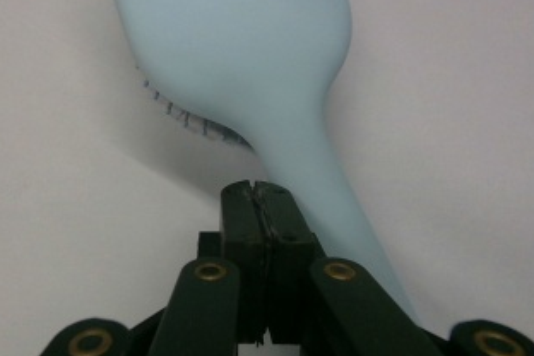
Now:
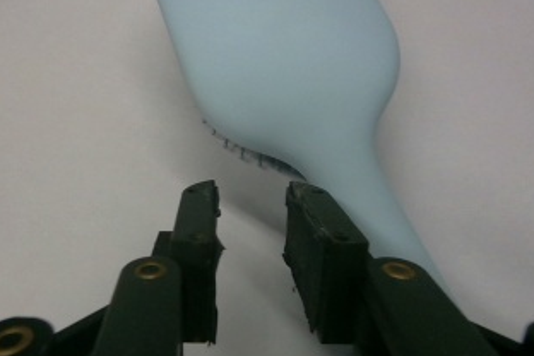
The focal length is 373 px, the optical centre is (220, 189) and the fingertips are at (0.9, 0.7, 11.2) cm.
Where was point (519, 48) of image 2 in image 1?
[464, 23]
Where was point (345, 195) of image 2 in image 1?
[293, 167]
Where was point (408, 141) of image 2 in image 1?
[356, 113]
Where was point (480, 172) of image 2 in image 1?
[422, 145]
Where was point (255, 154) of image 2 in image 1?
[201, 121]
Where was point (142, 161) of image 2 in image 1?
[80, 129]
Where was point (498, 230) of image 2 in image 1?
[437, 203]
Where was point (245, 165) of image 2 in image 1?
[191, 134]
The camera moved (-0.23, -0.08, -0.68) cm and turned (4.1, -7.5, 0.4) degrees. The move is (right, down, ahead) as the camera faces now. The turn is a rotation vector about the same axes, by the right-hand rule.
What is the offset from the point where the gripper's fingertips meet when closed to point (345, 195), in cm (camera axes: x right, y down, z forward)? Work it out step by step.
In image 1: (293, 167)
Lens distortion: small
Without the rotation = (293, 167) rotated by (-4.1, 7.5, -0.4) degrees = (345, 193)
Parallax in y = 193 − 195 = -2 px, too small to triangulate
Estimated depth ≈ 10.5 cm
Right of the camera = (x − centre x) × depth ÷ focal length = (345 − 220) × 10.5 ÷ 373 = 3.5 cm
Down from the camera = (y − centre y) × depth ÷ focal length = (195 − 189) × 10.5 ÷ 373 = 0.2 cm
From the fingertips = (right, down, depth) − fingertips = (3.5, 0.2, 10.5) − (0.9, 0.7, 11.2) = (2.6, -0.5, -0.7) cm
Between the fingers? maybe
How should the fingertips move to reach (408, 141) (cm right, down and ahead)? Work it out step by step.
In image 1: (356, 113)
Lens distortion: small
Without the rotation = (356, 113) rotated by (-4.1, 7.5, -0.4) degrees = (412, 136)
Parallax in y = 136 − 141 = -5 px, too small to triangulate
Estimated depth ≈ 14.0 cm
Right of the camera = (x − centre x) × depth ÷ focal length = (408 − 220) × 14.0 ÷ 373 = 7.1 cm
Down from the camera = (y − centre y) × depth ÷ focal length = (141 − 189) × 14.0 ÷ 373 = -1.8 cm
From the fingertips = (right, down, depth) − fingertips = (7.1, -1.8, 14.0) − (0.9, 0.7, 11.2) = (6.2, -2.5, 2.8) cm
Between the fingers? no
